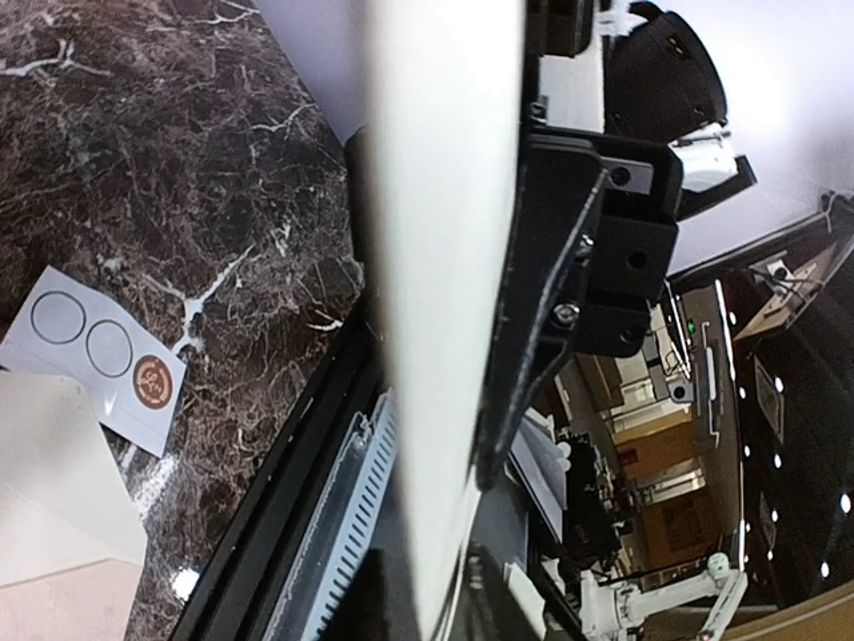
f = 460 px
A hand reaching in from which edge of the photo is more likely to knock the envelope, right or left?
left
Would the envelope appear on the right or left if this photo were shown mirrored?
right
